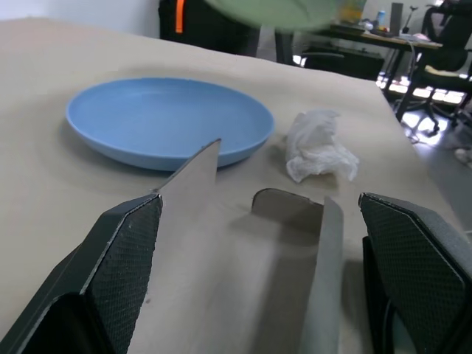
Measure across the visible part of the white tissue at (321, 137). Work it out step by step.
True size ≈ 5.5 cm
Endpoints: (320, 109), (323, 173)
Size in pixels = √((323 - 320)² + (173 - 109)²) = 64 px
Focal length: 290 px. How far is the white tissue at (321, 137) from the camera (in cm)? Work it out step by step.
Depth = focal length × true size / size in pixels = 290 × 5.5 / 64 = 24.9 cm
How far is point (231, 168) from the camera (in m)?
0.253
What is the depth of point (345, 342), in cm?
13.8
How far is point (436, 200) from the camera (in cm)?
25.4
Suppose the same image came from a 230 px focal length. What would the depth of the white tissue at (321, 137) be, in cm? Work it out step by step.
Depth = focal length × true size / size in pixels = 230 × 5.5 / 64 = 19.8 cm
